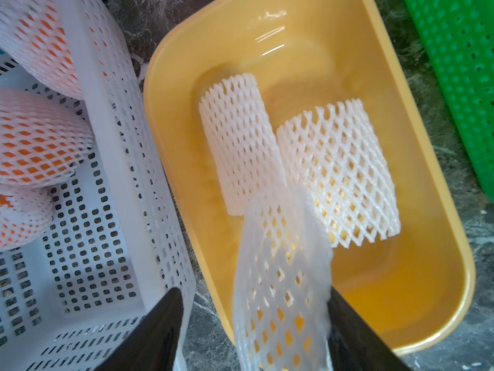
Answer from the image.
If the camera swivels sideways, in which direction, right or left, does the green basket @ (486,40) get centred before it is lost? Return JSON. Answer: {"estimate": "right"}
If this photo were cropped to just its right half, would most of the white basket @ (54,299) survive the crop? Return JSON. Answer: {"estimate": "no"}
